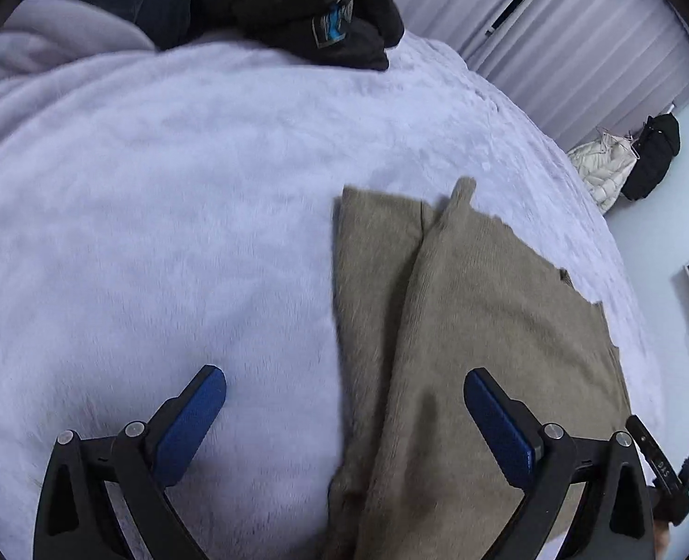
> Which is closer: the point at (x=368, y=236), the point at (x=454, y=126)?
The point at (x=368, y=236), I think.
> How far is the point at (x=115, y=209) away from the point at (x=454, y=126)?
My estimate is 400 mm.
> Between the point at (x=223, y=498) and the point at (x=320, y=511), what's the distance?
I'd say 41 mm.
